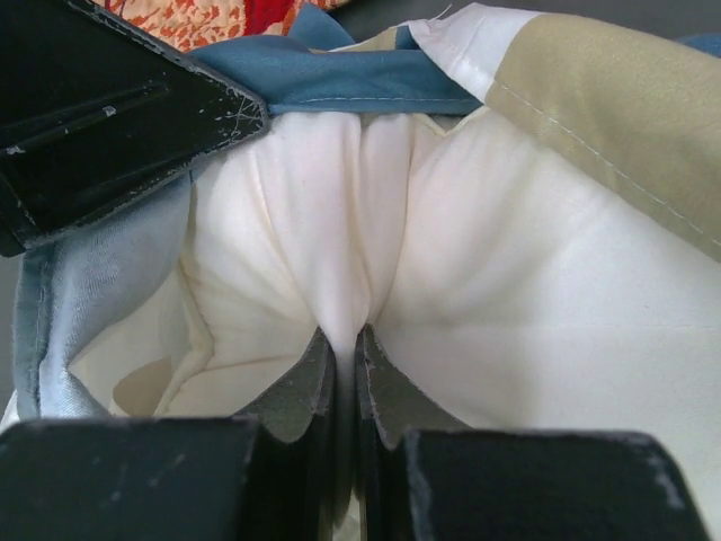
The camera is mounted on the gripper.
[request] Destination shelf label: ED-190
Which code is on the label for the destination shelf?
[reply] ED-190
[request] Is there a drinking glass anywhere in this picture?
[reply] No, there is no drinking glass in view.
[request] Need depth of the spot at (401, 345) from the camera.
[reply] 143 mm
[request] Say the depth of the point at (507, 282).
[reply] 130 mm
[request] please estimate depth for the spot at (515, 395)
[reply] 125 mm
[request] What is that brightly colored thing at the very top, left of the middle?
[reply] Orange and red patterned fabric
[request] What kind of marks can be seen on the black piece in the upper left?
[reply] It has light scratches and scuffs on its surface and edges.
